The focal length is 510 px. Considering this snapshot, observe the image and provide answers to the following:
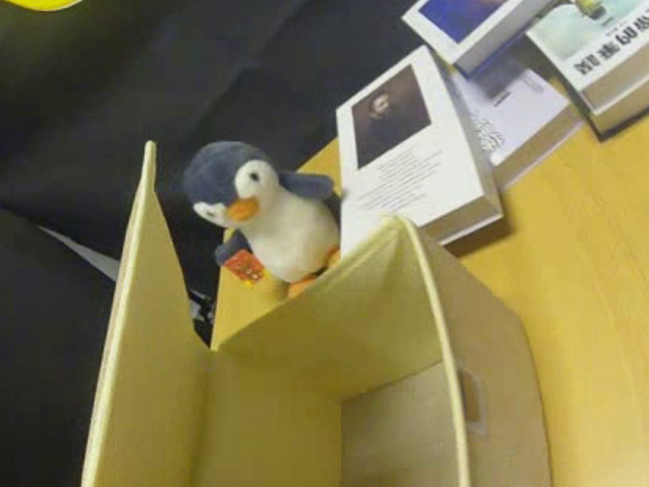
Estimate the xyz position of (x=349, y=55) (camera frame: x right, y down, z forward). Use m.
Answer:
(0.071, -0.344, 0.809)

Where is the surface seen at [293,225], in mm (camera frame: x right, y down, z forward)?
(-35, -23, 590)

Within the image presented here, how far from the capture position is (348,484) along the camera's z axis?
0.393m

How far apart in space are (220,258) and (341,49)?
0.445m

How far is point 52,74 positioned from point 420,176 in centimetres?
65.9

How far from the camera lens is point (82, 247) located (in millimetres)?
1081

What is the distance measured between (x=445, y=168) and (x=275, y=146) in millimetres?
500

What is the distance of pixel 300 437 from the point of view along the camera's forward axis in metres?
0.385

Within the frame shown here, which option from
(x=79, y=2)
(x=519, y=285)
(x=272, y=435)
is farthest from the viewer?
(x=79, y=2)

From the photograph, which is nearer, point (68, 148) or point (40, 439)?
point (40, 439)

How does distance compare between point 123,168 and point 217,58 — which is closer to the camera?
point 217,58

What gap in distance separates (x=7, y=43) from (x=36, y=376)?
0.699 metres

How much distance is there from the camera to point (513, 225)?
478 millimetres

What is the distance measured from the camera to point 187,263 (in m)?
1.134

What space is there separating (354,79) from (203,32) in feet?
0.844

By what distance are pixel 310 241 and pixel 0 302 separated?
0.623 metres

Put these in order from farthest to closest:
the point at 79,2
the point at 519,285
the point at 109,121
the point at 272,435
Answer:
the point at 109,121 > the point at 79,2 > the point at 519,285 > the point at 272,435

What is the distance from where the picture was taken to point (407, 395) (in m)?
0.419

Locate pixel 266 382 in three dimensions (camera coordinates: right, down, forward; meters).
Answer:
(-0.041, 0.122, 0.387)

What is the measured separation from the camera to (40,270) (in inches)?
36.10

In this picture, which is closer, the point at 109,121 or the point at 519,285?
the point at 519,285

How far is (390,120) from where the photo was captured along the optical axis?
59.9 cm

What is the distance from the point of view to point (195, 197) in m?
0.556
